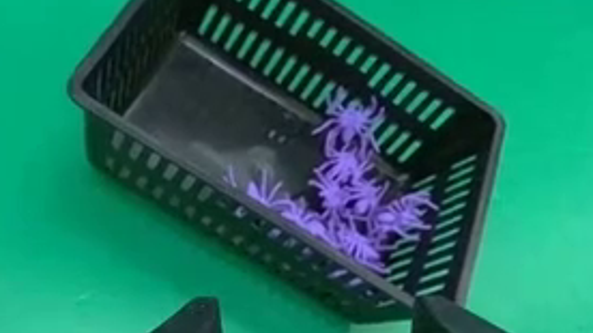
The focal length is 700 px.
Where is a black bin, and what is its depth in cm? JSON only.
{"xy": [291, 140], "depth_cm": 31.0}
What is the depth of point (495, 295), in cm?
32.6
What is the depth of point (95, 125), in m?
0.229
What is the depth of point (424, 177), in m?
0.316
